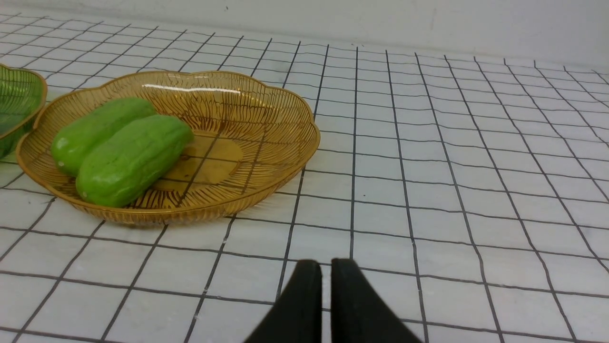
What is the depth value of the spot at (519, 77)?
The camera is 66.9 cm from the spot at (519, 77).

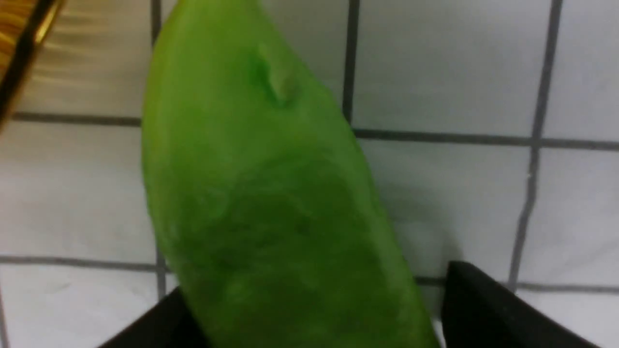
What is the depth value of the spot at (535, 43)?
The camera is 10.9 cm from the spot at (535, 43).

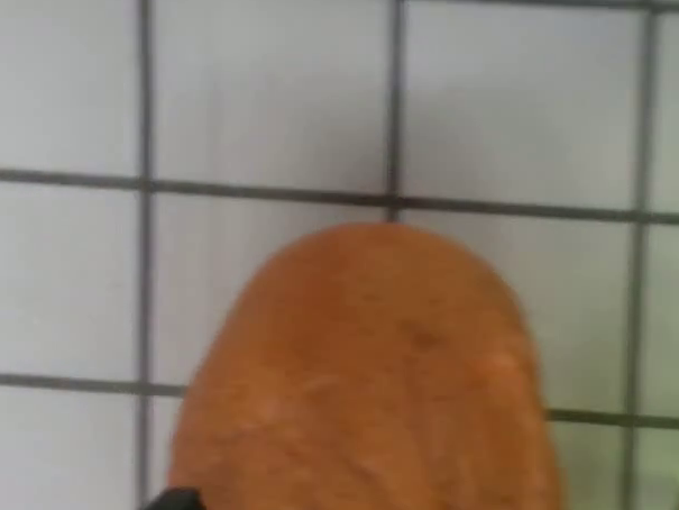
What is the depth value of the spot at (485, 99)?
The camera is 19.6 cm from the spot at (485, 99).

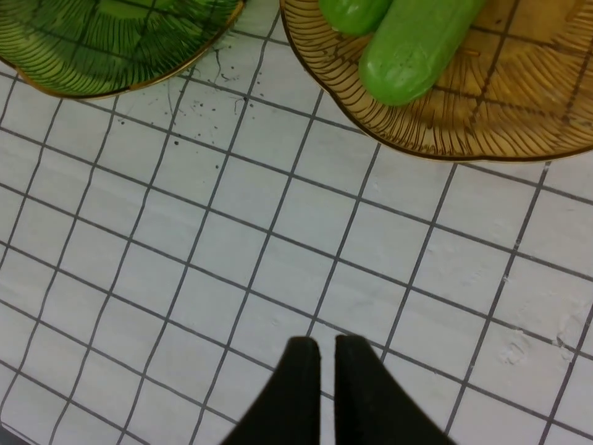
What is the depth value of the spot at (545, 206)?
The camera is 32.4 cm from the spot at (545, 206).

